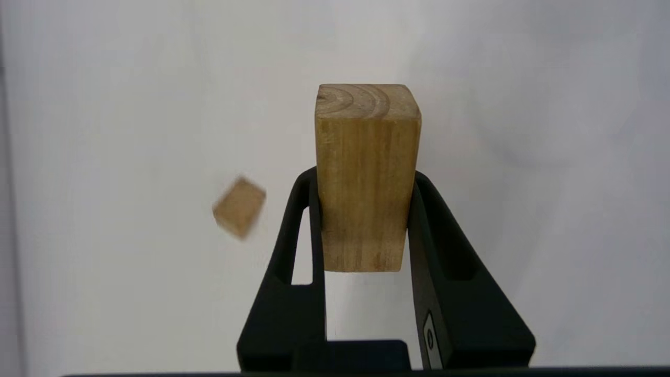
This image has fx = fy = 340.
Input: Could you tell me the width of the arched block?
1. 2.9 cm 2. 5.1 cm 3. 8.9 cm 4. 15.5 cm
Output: 1.
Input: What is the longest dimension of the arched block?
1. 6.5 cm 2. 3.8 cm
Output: 1.
